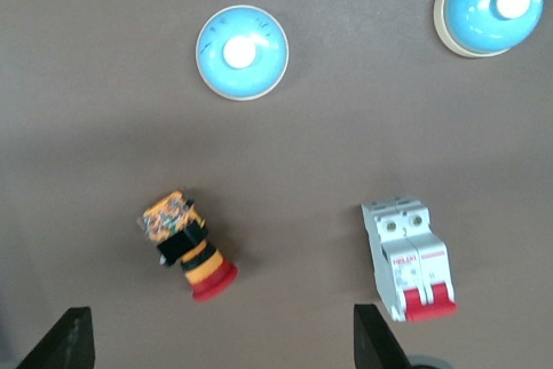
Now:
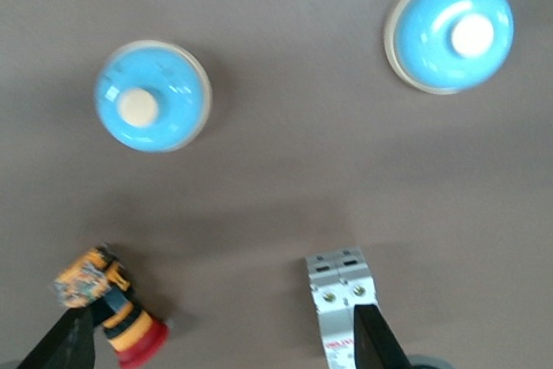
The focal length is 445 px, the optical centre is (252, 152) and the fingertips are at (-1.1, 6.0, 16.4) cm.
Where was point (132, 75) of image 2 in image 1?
[234, 26]
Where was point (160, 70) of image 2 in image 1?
[257, 24]
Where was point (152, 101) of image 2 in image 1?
[250, 48]
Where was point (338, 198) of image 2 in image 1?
[392, 149]
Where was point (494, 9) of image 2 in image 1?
out of view
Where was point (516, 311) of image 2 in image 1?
[544, 258]
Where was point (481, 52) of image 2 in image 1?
[520, 14]
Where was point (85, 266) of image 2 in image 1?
[171, 201]
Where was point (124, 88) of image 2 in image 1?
[227, 37]
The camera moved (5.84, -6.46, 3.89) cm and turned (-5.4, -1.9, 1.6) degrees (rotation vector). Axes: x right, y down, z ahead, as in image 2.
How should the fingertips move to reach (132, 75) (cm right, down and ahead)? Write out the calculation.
Same point in image 1: (234, 26)
Lens distortion: small
With the camera's turn undone = (234, 26) rotated by (5.4, 1.9, -1.6) degrees = (244, -20)
Shift in x = 244 − 132 = 112 px
Pixels from centre = 244 − 252 = -8 px
Depth = (focal length × move right − pixels from centre × move ahead) / shift = (445 × 5.84 − (-8) × 3.89) / 112 = (2598.8 − (-31.12)) / 112 = 2629.92 / 112 = 23.5 cm
Right of the camera = (x − centre x) × depth / focal length = (132 − 252) × 23.5 / 445 = -6.3 cm
Down from the camera = (y − centre y) × depth / focal length = (75 − 152) × 23.5 / 445 = -4.1 cm
From the fingertips = (right, down, depth) − fingertips = (-6.3, -4.1, 23.5) − (-1.1, 6.0, 16.4) = (-5.2, -10.1, 7.1) cm
Between the fingers? no
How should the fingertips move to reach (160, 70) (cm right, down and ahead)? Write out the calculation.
Same point in image 1: (257, 24)
Lens distortion: small
With the camera's turn undone = (257, 24) rotated by (5.4, 1.9, -1.6) degrees = (268, -23)
Shift in x = 268 − 160 = 108 px
Pixels from centre = 268 − 252 = 16 px
Depth = (focal length × move right − pixels from centre × move ahead) / shift = (445 × 5.84 − 16 × 3.89) / 108 = (2598.8 − 62.24) / 108 = 2536.56 / 108 = 23.5 cm
Right of the camera = (x − centre x) × depth / focal length = (160 − 252) × 23.5 / 445 = -4.9 cm
Down from the camera = (y − centre y) × depth / focal length = (70 − 152) × 23.5 / 445 = -4.3 cm
From the fingertips = (right, down, depth) − fingertips = (-4.9, -4.3, 23.5) − (-1.1, 6.0, 16.4) = (-3.8, -10.3, 7.1) cm
Between the fingers? no
